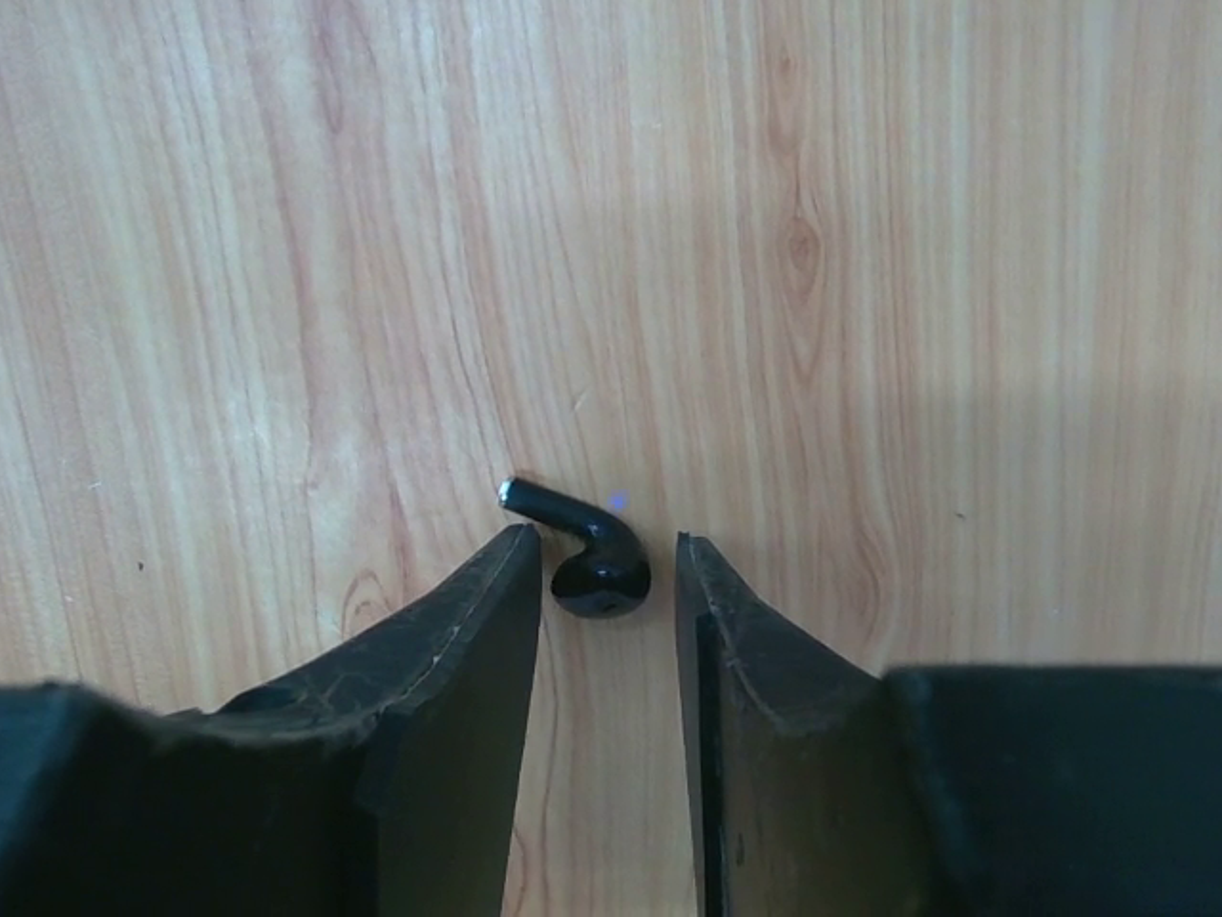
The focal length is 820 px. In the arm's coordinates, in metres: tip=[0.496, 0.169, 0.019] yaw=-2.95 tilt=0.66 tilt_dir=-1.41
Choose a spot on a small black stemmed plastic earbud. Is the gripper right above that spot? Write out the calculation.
Small black stemmed plastic earbud: pixel (602, 577)
Spot straight below the gripper: (604, 553)
Error right in the picture ~ -0.001 m
Error up in the picture ~ -0.004 m
Picture right, in the arm's axes = (cos(yaw), sin(yaw)) = (cos(-2.95), sin(-2.95)) = (-0.982, -0.190)
Picture up, in the arm's axes = (-sin(yaw), cos(yaw)) = (0.190, -0.982)
Move = error right * picture right + error up * picture up = -0.001 * (-0.982, -0.190) + (-0.004) * (0.190, -0.982) = (0.000, 0.004) m
New position = tip + move = (0.496, 0.169) + (0.000, 0.004) = (0.496, 0.173) m
Length of the move = sqrt(0.000**2 + 0.004**2) = 0.004 m
Lined up (within 0.02 m)? 0.004 < 0.02, so yes
